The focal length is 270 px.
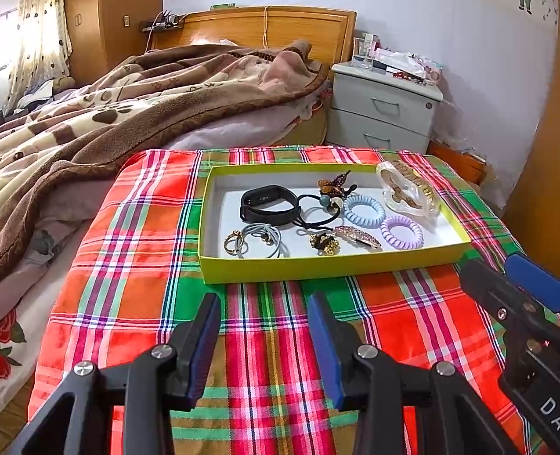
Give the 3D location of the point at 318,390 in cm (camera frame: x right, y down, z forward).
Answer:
(2.8, 11.4, 16.4)

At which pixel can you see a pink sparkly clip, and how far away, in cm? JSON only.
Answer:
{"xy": [357, 236], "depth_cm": 27.3}

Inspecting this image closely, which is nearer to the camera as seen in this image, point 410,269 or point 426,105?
point 410,269

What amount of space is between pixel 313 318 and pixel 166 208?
0.810 feet

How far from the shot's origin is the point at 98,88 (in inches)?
34.28

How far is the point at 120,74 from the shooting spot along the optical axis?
967 mm

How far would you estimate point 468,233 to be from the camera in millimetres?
298

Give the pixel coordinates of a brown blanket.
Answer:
[70, 139]

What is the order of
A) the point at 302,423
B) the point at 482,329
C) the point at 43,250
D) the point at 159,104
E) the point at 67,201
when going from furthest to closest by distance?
the point at 159,104, the point at 67,201, the point at 43,250, the point at 482,329, the point at 302,423

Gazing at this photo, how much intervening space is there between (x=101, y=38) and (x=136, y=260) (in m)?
1.921

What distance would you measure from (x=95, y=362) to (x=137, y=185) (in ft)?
0.808

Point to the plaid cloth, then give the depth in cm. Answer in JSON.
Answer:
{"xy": [267, 367], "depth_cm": 17.5}

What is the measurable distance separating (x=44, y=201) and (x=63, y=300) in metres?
0.245

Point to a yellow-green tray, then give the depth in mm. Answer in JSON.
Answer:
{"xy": [324, 269], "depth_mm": 226}

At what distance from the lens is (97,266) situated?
223 millimetres

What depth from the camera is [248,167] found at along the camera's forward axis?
32.2 cm

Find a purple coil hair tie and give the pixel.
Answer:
(401,232)

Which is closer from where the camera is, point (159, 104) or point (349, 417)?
point (349, 417)

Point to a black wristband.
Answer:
(267, 203)

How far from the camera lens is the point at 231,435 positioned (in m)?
0.136

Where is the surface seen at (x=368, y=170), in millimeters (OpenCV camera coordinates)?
(119, -76, 345)

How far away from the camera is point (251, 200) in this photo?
298 millimetres

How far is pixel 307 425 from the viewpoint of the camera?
0.144 metres
